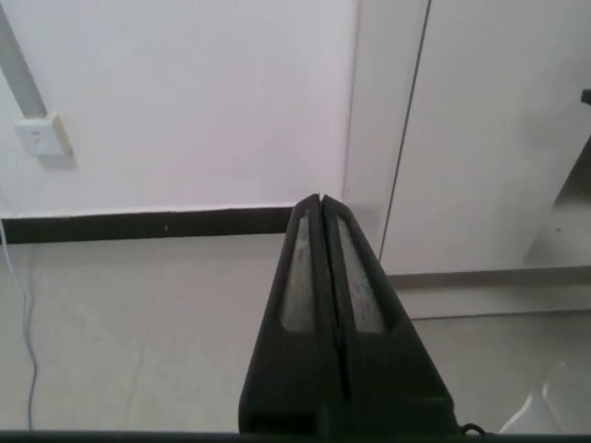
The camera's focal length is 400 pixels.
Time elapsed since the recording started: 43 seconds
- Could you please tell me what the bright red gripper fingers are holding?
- The gripper fingers are actually black and grey rather than bright red, and they don't appear to be holding anything.
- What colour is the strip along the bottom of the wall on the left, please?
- Black
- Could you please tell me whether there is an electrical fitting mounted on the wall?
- Yes, there is a white electrical fitting on the wall at the left.
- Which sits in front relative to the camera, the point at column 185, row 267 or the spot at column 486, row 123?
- The spot at column 486, row 123.
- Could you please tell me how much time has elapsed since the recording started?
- 43 seconds
